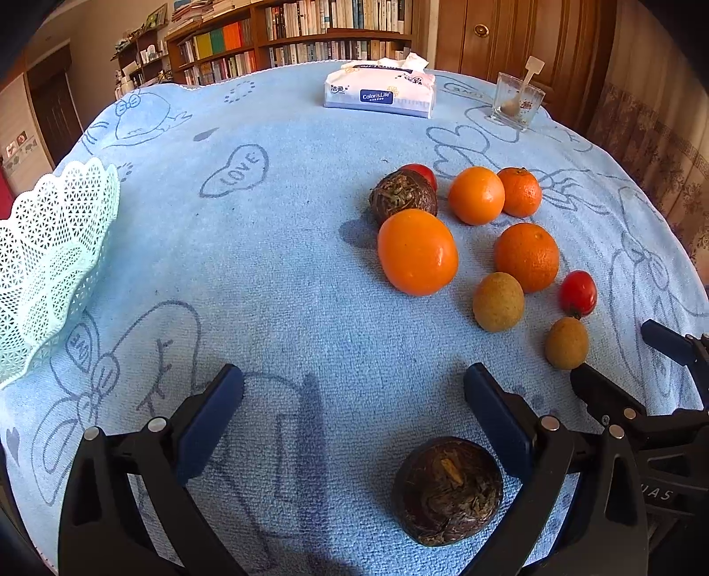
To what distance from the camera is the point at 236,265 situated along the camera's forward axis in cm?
14.3

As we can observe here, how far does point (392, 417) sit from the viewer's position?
10.0 cm

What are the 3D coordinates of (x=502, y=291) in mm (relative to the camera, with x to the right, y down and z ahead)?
(68, 1, 109)

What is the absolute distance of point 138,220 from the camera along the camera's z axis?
17.0 cm

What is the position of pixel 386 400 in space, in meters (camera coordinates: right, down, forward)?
(0.014, 0.045, 0.104)

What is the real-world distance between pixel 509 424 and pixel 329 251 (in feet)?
0.392

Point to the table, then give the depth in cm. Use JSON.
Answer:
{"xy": [275, 275], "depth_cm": 13.9}

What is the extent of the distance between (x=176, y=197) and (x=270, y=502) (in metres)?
0.222

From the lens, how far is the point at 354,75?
0.796 ft

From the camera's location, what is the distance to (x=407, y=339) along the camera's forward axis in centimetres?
11.9

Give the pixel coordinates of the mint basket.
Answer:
[49, 262]

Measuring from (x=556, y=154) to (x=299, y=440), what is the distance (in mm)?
397

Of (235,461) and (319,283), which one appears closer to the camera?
(235,461)

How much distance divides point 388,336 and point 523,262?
0.078 meters

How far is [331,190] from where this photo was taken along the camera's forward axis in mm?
180

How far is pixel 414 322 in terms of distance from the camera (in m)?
0.124

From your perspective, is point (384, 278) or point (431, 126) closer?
point (384, 278)

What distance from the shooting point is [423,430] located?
9.6 centimetres

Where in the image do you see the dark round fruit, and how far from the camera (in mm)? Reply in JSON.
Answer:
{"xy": [448, 490], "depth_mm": 63}

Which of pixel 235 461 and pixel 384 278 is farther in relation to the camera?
pixel 384 278
